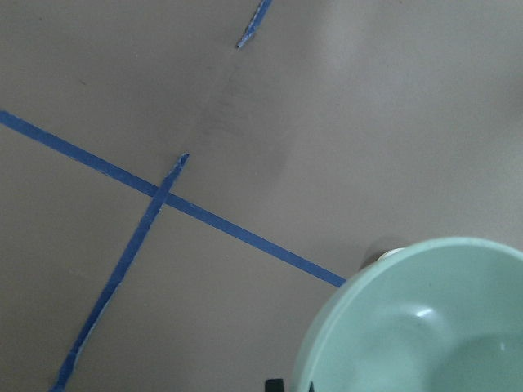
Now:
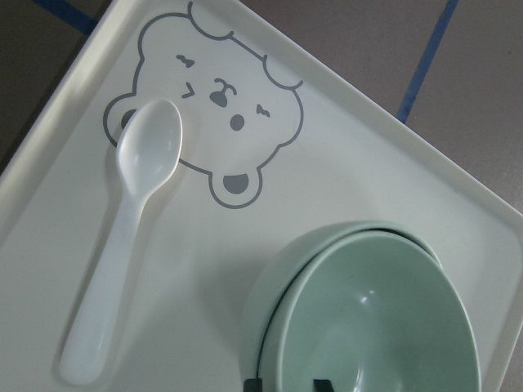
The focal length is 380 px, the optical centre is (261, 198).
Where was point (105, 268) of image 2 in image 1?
out of view
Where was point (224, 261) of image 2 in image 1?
out of view
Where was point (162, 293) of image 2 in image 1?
out of view
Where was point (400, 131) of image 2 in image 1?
out of view
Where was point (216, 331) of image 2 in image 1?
out of view
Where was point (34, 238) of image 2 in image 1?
out of view
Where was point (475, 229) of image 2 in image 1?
out of view
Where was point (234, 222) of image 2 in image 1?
out of view
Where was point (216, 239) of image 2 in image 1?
out of view
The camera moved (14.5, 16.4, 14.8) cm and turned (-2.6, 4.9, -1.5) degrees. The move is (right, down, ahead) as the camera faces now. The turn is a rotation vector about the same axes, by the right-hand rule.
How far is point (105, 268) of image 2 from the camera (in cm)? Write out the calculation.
Same point in image 1: out of view, so can't triangulate
Depth ≈ 20.4 cm
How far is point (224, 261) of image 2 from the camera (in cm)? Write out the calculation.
Same point in image 1: out of view, so can't triangulate
Depth ≈ 23.2 cm
